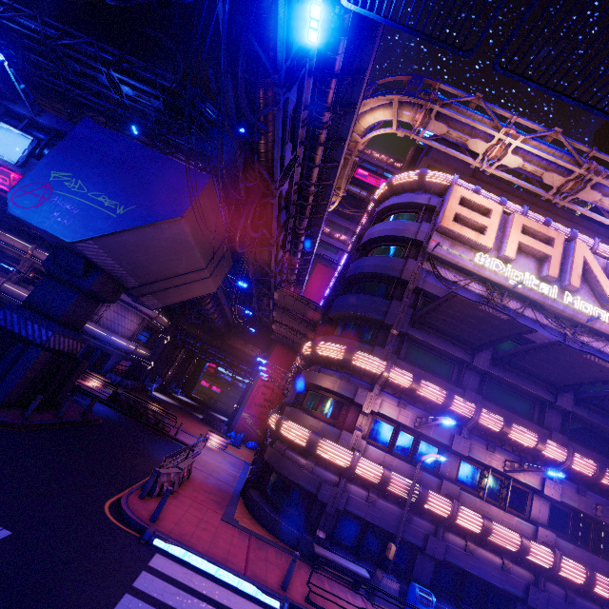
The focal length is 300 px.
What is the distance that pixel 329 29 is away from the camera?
1111cm

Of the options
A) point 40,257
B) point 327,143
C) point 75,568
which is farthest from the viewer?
point 40,257

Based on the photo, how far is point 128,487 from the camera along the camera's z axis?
1220 centimetres

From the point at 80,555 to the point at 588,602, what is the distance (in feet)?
69.5

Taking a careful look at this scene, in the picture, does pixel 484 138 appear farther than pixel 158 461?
Yes

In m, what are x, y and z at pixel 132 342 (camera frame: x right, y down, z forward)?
(-19.95, 4.37, 35.38)

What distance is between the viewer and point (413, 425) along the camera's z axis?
51.5ft

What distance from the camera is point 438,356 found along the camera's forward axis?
17688 millimetres

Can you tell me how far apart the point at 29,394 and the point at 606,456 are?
3052 cm

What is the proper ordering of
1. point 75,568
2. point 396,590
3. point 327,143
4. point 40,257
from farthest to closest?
1. point 40,257
2. point 327,143
3. point 396,590
4. point 75,568

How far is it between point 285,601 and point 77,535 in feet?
20.9

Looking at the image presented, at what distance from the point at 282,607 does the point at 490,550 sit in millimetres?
11092

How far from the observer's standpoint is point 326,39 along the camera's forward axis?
11.6 m

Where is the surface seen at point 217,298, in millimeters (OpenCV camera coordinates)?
(-9038, -642, 31609)

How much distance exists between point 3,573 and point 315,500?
1138 cm

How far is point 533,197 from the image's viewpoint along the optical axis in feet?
79.6

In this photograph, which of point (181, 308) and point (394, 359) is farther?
point (181, 308)

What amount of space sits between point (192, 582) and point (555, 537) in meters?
16.7

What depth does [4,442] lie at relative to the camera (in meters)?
11.0

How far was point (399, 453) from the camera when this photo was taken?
15.9 metres

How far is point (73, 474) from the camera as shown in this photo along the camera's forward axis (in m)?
11.2

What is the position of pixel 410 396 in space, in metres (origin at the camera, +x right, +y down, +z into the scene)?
(5.63, 4.87, 16.16)

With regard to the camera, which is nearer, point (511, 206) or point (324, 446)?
point (324, 446)
